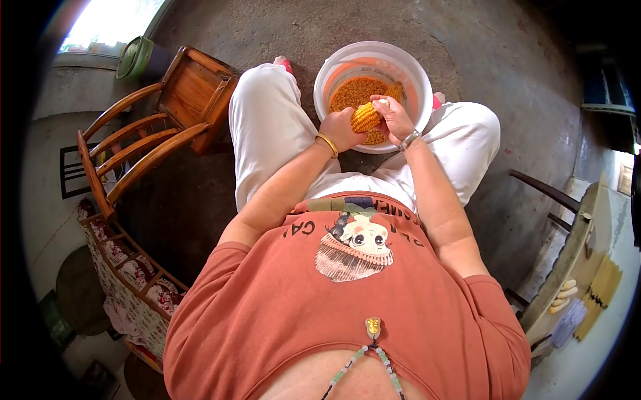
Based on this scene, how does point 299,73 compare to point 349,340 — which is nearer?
point 349,340

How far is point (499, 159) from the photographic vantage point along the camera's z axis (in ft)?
2.72

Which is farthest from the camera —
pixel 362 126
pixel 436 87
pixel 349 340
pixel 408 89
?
pixel 436 87

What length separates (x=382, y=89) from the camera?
26.87 inches

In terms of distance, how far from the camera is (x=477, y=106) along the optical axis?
35.0 centimetres

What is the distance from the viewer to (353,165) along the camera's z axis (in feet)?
2.82

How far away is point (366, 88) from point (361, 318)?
760 mm

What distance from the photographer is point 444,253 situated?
321 millimetres

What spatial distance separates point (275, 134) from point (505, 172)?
1.18 metres

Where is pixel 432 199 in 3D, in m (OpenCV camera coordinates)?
(0.183, -0.005, 0.352)

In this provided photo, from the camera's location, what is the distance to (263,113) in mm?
342

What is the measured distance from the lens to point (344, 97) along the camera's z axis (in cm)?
70.3

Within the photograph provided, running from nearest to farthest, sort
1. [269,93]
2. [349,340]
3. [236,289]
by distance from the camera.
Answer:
[349,340] < [236,289] < [269,93]

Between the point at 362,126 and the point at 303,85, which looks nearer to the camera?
the point at 362,126

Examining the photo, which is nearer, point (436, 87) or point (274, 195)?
point (274, 195)

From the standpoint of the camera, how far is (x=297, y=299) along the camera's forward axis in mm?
182

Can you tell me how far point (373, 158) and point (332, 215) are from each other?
2.106 ft

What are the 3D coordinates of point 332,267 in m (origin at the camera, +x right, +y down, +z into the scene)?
(-0.002, 0.070, 0.215)

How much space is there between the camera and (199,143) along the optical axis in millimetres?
529

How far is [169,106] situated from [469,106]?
92.8cm

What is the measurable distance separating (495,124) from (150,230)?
74.20 inches

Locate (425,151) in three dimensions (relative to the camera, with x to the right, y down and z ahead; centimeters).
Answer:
(17.7, -10.0, 36.4)

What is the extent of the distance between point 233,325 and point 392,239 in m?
0.20
